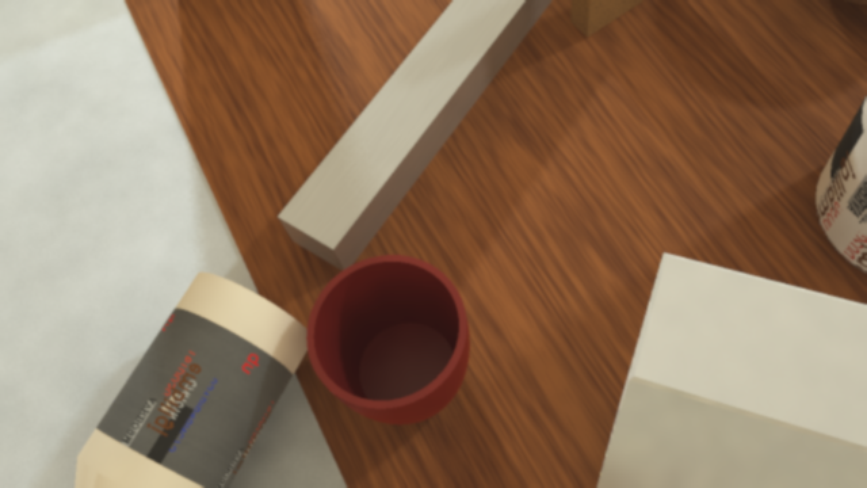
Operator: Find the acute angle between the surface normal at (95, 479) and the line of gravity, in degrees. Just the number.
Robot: 30
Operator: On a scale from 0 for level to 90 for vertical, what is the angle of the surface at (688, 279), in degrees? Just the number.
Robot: 0
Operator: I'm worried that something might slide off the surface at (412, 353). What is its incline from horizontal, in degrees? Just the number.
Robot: 0
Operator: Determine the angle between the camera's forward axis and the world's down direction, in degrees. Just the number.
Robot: 28
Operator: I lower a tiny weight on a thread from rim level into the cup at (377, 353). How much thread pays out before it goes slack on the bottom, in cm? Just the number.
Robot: 4.2
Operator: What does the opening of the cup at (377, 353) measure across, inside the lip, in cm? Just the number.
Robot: 4.8
